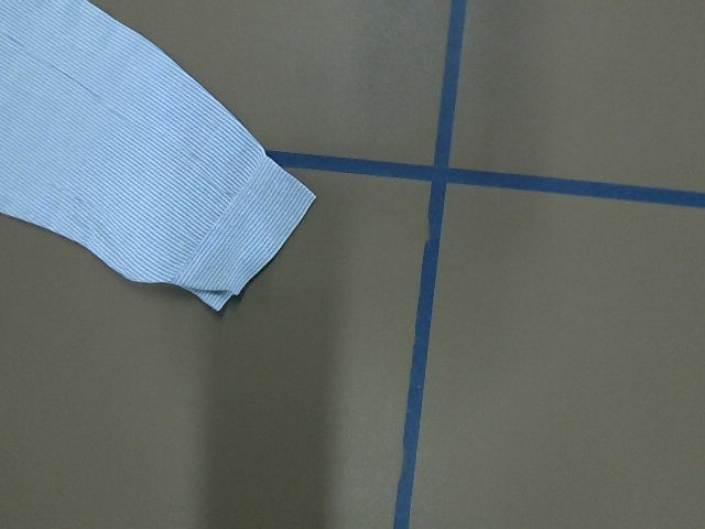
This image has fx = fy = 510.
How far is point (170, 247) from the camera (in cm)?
34.3
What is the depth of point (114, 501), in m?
0.35
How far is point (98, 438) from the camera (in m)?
0.35
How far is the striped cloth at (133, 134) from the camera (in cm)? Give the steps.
Actual span ~ 14.0 cm
Edges: (67, 237), (178, 67)
Span in the image = sqrt((178 - 67)**2 + (237 - 67)**2) = 203 px
Depth = focal length * actual span / span in the image = 510 * 14.0 / 203 = 35.2 cm
